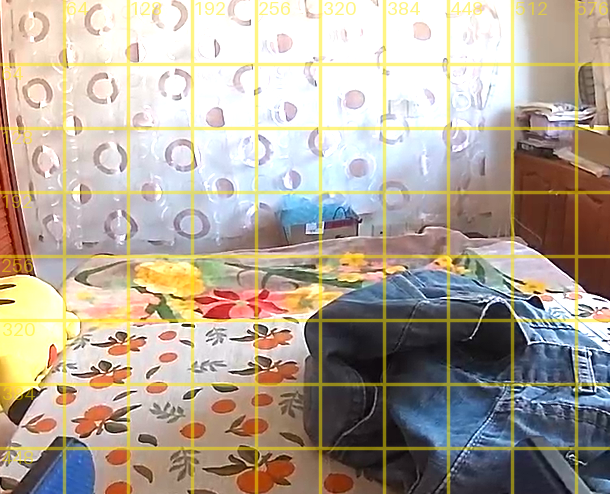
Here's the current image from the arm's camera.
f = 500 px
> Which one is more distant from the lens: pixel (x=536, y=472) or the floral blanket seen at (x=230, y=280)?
The more distant is the floral blanket seen at (x=230, y=280).
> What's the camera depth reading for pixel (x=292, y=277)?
About 4.3 ft from the camera.
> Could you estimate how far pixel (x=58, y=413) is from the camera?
1.3 ft or so.
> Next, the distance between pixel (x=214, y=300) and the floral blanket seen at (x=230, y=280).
roughly 0.4 ft
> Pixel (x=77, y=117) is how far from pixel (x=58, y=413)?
It comes to 6.1 ft.
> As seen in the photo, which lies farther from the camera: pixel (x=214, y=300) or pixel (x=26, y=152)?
Pixel (x=26, y=152) is more distant.
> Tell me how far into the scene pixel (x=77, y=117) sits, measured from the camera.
Approximately 6.4 ft.
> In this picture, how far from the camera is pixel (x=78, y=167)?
It's roughly 6.6 ft from the lens.
